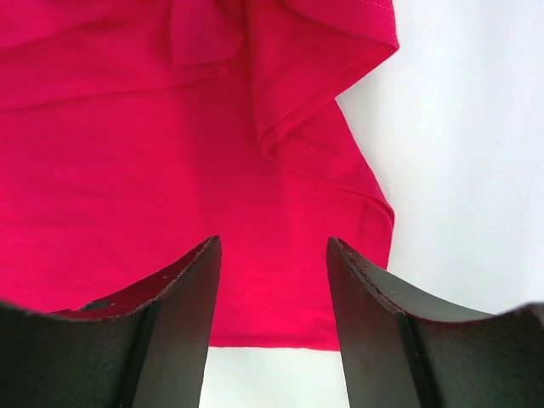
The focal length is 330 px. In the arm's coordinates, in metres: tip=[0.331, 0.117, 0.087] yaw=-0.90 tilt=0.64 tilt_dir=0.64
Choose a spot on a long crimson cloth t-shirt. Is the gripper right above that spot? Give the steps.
Long crimson cloth t-shirt: pixel (167, 123)
Where the gripper would land: (271, 206)
Gap right in the picture ≈ -0.062 m
Gap up in the picture ≈ 0.053 m
Picture right, in the arm's axes = (cos(yaw), sin(yaw)) = (cos(-0.90), sin(-0.90)) = (0.622, -0.783)
Picture up, in the arm's axes = (-sin(yaw), cos(yaw)) = (0.783, 0.622)
Move = gap right · picture right + gap up · picture up = -0.062 · (0.622, -0.783) + 0.053 · (0.783, 0.622) = (0.003, 0.082) m
Goal = tip + move = (0.331, 0.117) + (0.003, 0.082) = (0.334, 0.199) m
Length of the move = √(0.003² + 0.082²) = 0.082 m
Lined up (within 0.02 m)? 0.082 ≥ 0.02, so no
